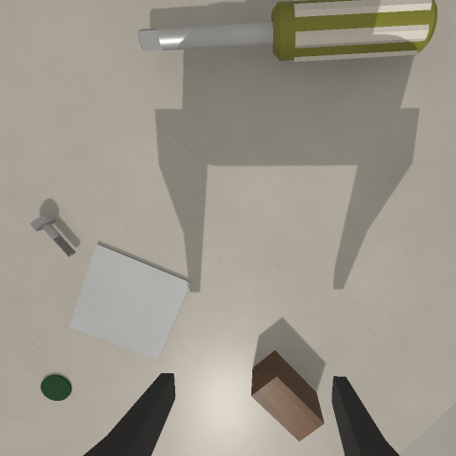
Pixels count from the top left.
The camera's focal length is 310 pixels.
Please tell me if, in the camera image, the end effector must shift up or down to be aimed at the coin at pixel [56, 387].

In this camera frame, the fingers aim at the coin at pixel [56, 387] once they move down.

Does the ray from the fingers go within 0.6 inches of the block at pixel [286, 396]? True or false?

false

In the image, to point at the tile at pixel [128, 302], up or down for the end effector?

To point right at the tile at pixel [128, 302], the image-frame shift for the gripper is up.

